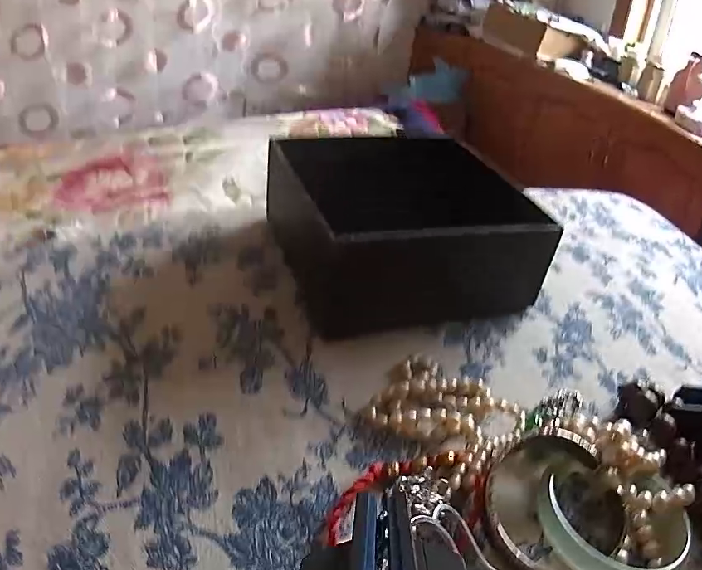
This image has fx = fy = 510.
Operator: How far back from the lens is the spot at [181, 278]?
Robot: ~27.4 cm
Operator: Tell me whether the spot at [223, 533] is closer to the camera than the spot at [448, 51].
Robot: yes
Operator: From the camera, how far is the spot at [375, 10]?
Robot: ~197.7 cm
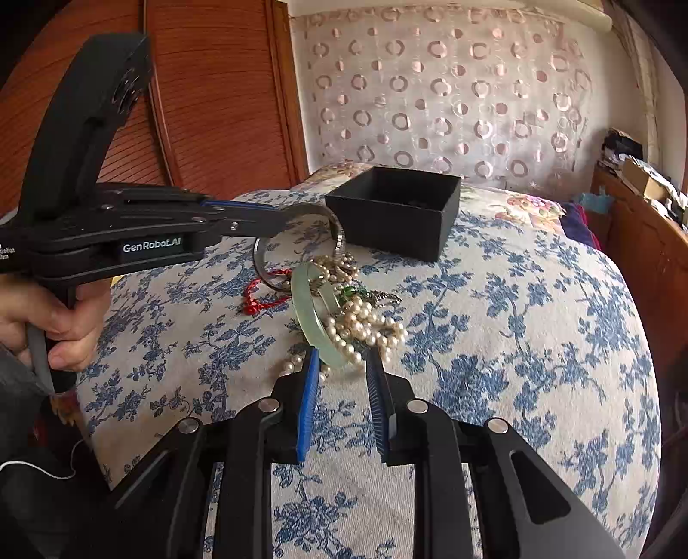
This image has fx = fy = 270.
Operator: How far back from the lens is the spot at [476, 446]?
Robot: ~6.2 cm
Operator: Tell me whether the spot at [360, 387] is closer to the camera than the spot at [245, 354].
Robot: yes
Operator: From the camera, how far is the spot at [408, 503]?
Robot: ~10.4 cm
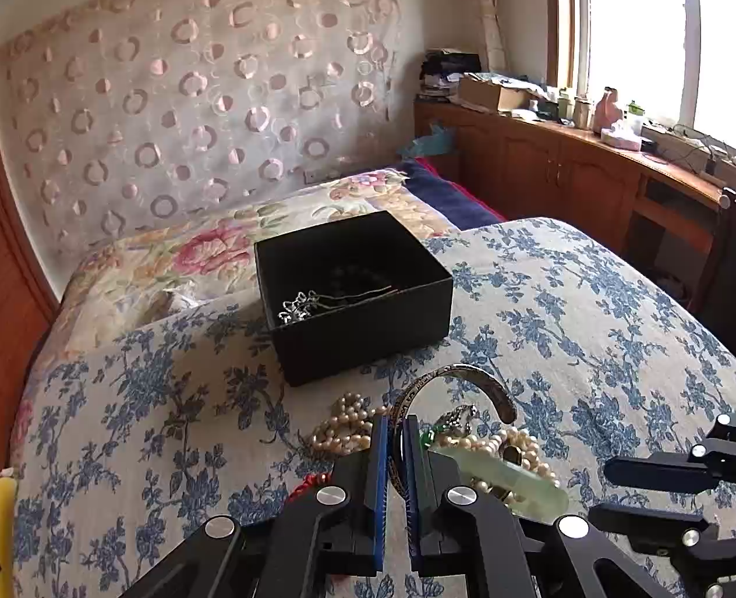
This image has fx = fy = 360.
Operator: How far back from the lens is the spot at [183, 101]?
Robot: ~150.6 cm
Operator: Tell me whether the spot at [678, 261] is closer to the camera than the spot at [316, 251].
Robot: no
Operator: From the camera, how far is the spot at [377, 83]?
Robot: ~186.3 cm
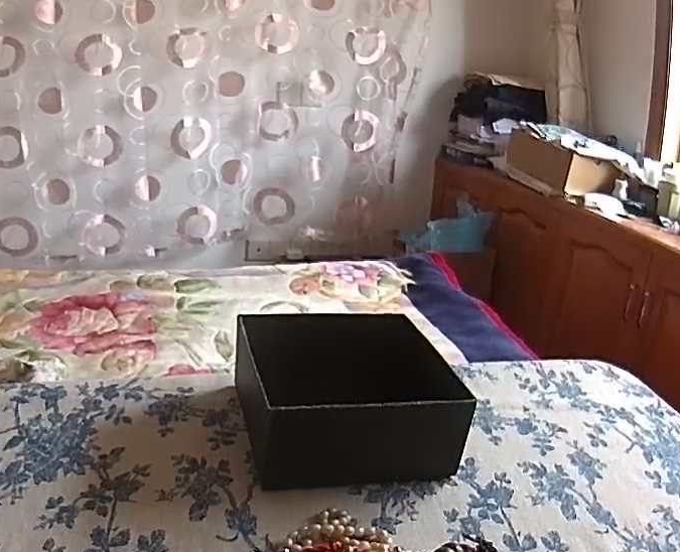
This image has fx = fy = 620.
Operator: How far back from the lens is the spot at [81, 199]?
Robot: ~202.1 cm
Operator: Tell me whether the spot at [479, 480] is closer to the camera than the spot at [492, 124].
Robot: yes
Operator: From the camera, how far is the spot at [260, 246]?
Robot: ~231.8 cm
